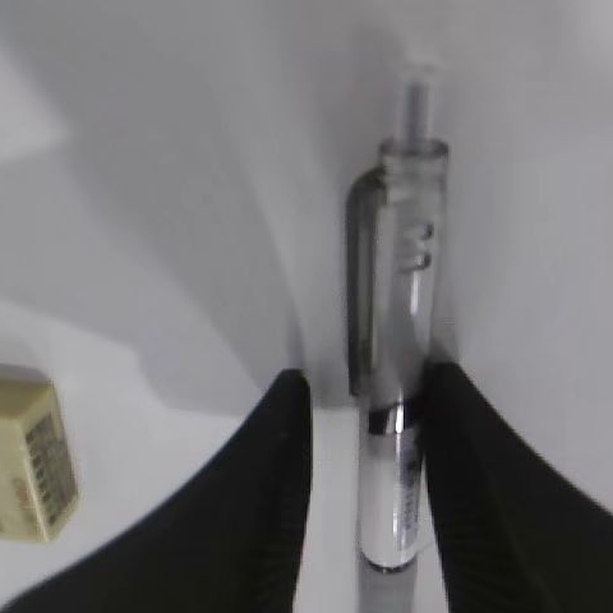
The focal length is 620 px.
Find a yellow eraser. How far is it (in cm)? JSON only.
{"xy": [19, 478], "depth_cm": 12.4}
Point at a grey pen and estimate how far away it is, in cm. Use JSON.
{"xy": [396, 201], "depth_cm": 9.6}
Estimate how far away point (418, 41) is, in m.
0.09
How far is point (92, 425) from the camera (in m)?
0.13
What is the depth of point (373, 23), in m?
0.09
